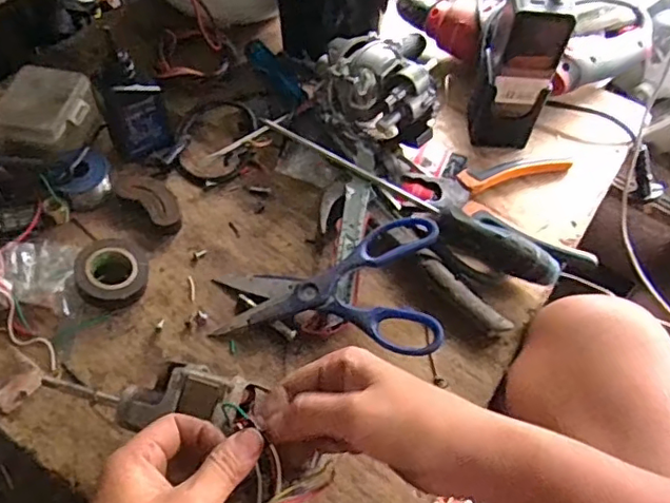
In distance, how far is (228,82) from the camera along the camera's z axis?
26.33 inches

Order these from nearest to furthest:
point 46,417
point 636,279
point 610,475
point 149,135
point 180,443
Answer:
point 610,475, point 180,443, point 46,417, point 149,135, point 636,279

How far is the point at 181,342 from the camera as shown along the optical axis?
0.501 metres

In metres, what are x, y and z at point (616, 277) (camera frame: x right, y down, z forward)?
(0.374, 0.035, 0.816)

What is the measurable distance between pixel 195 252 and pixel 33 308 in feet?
0.474

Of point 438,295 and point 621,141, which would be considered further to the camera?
point 621,141

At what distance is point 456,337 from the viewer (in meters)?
0.523

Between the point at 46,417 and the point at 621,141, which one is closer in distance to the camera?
the point at 46,417

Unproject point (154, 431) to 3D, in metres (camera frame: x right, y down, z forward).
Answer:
(-0.097, 0.096, 0.320)

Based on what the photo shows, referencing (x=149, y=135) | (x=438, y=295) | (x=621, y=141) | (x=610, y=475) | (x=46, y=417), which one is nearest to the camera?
(x=610, y=475)

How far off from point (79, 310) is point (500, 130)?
44.0 centimetres

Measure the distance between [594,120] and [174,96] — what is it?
45.5 centimetres

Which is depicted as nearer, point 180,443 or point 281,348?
point 180,443

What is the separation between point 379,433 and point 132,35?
0.636 meters

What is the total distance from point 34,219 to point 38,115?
0.329 ft

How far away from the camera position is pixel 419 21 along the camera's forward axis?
2.298ft

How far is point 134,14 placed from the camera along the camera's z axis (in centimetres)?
77.5

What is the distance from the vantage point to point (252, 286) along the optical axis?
0.529 meters

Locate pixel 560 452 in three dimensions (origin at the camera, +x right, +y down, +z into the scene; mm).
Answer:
(108, 97, 294)

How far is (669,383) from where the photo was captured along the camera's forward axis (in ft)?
1.443

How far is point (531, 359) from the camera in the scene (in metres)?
0.471

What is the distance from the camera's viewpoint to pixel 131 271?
0.515 metres

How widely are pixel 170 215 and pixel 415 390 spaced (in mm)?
329
